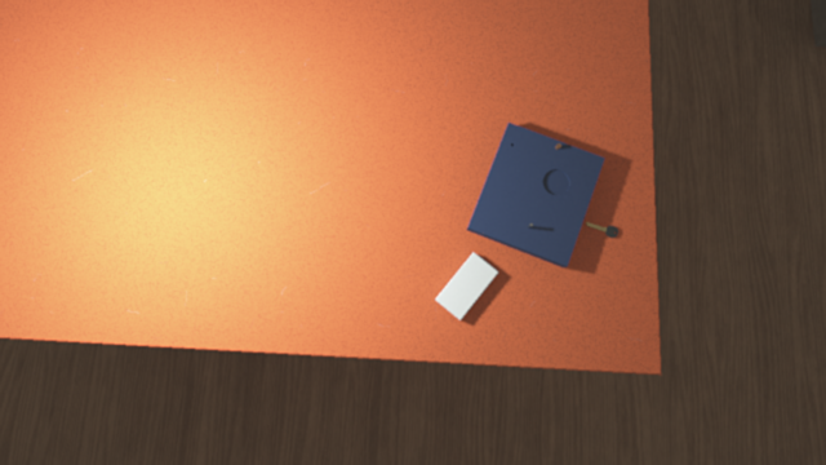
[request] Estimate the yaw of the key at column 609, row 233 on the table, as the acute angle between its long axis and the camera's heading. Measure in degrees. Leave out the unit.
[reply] 79
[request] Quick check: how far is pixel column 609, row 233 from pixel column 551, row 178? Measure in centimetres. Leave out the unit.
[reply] 12
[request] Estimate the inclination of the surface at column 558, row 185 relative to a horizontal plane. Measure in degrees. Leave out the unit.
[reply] 1
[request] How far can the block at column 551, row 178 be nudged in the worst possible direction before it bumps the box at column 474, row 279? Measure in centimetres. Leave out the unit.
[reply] 3
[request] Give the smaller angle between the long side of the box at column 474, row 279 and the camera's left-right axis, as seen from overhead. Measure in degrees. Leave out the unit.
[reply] 51
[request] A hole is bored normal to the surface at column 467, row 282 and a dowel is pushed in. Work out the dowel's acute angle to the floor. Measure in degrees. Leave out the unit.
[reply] 90
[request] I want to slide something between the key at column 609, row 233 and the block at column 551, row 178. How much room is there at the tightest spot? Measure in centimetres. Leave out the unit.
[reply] 1
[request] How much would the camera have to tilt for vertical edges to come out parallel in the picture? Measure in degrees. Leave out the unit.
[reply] 79
